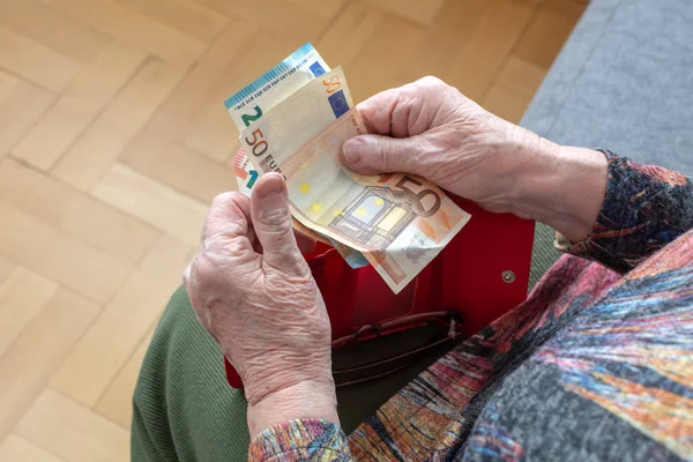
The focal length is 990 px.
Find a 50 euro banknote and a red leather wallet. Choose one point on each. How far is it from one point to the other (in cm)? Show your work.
50 euro banknote: pixel (344, 193), depth ≈ 63.9 cm
Red leather wallet: pixel (436, 290), depth ≈ 68.4 cm
Offset across the image ≈ 9.1 cm
Depth offset = 68.4 − 63.9 = 4.5 cm
Distance = √(offset across the image² + depth offset²) = √(9.1² + 4.5²) = 10.2 cm
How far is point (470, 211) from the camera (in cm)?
65.7
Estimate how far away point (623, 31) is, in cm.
80.5
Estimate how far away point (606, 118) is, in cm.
76.0
